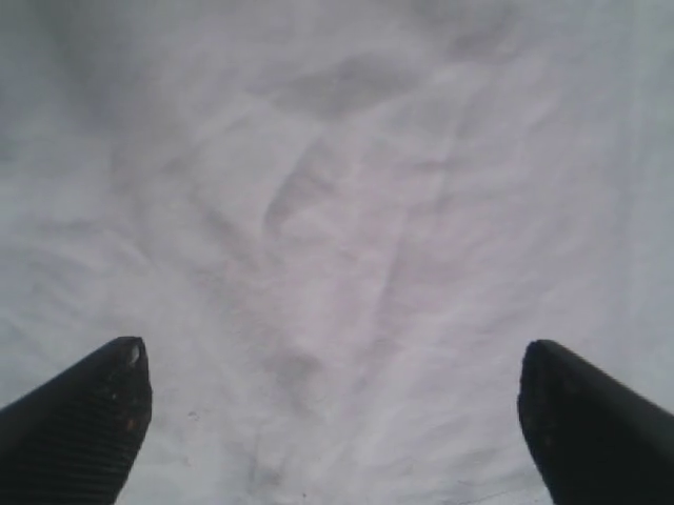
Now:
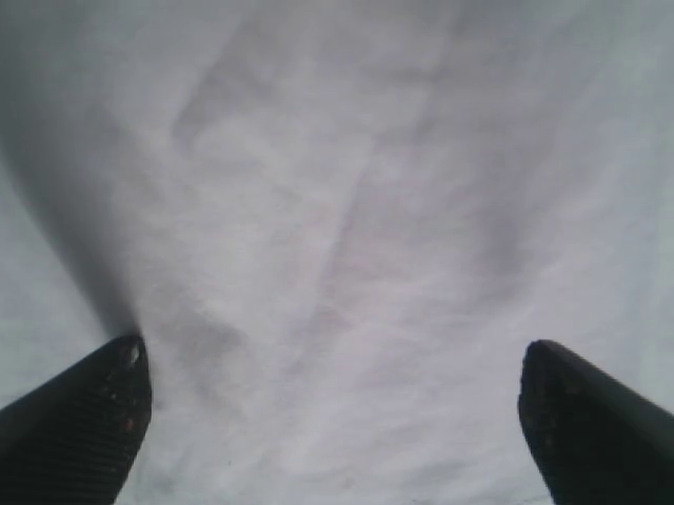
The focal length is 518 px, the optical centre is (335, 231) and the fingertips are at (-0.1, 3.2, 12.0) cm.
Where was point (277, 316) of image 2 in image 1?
[345, 345]
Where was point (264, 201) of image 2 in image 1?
[332, 263]
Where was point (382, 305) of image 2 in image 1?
[424, 331]
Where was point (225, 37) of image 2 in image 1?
[300, 151]
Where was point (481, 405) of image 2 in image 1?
[506, 403]
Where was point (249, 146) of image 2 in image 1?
[319, 225]
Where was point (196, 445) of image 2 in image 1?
[294, 446]
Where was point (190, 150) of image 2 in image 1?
[277, 233]
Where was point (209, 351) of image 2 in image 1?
[298, 376]
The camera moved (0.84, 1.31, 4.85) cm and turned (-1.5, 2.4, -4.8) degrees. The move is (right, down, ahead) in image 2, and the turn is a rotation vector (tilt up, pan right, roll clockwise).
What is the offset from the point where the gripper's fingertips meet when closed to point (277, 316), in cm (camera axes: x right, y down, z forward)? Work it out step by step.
Same point in image 1: (345, 345)
Lens distortion: small
Without the rotation = (345, 345) rotated by (1.5, -2.4, 4.8) degrees = (314, 330)
Parallax in x = 314 - 277 = 37 px
Pixels from centre = 314 - 335 = -21 px
Depth = (focal length * move right - pixels from centre * move ahead) / parallax = (518 * 0.84 - (-21) * 4.85) / 37 = (435.12 - (-101.85)) / 37 = 536.97 / 37 = 14.5 cm
Right of the camera = (x - centre x) * depth / focal length = (277 - 335) * 14.5 / 518 = -1.6 cm
Down from the camera = (y - centre y) * depth / focal length = (316 - 231) * 14.5 / 518 = 2.4 cm
Offset = (right, down, depth) - fingertips = (-1.6, 2.4, 14.5) - (-0.1, 3.2, 12.0) = (-1.5, -0.8, 2.5) cm
Between the fingers? no
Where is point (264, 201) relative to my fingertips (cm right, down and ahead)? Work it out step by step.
Same point in image 1: (332, 263)
Lens distortion: small
Without the rotation = (332, 263) rotated by (1.5, -2.4, 4.8) degrees = (308, 248)
Parallax in y = 248 - 201 = 47 px
Pixels from centre = 248 - 231 = 17 px
Depth = (focal length * move down - pixels from centre * move ahead) / parallax = (518 * 1.31 - 17 * 4.85) / 47 = (678.58 - 82.45) / 47 = 596.13 / 47 = 12.7 cm
Right of the camera = (x - centre x) * depth / focal length = (264 - 335) * 12.7 / 518 = -1.7 cm
Down from the camera = (y - centre y) * depth / focal length = (201 - 231) * 12.7 / 518 = -0.7 cm
Offset = (right, down, depth) - fingertips = (-1.7, -0.7, 12.7) - (-0.1, 3.2, 12.0) = (-1.6, -3.9, 0.7) cm
Between the fingers? no
